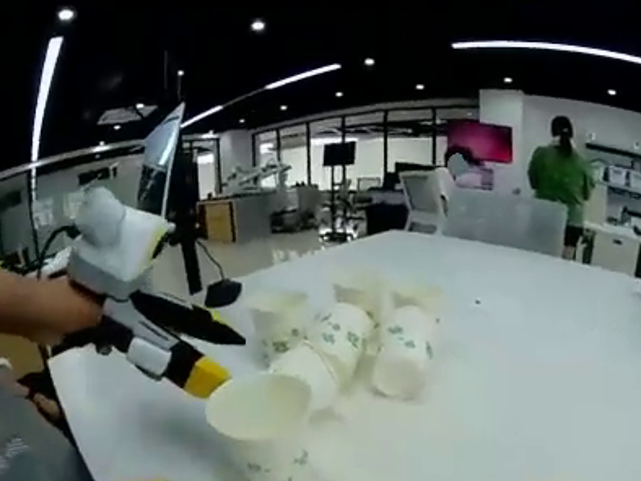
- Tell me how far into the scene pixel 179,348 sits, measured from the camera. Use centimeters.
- 24.3cm
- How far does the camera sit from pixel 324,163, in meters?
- 4.970m
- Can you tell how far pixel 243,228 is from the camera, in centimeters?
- 525.6cm
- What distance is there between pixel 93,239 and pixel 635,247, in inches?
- 119.6in
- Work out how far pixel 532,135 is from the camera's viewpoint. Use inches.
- 171.1in
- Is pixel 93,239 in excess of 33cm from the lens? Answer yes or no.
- no
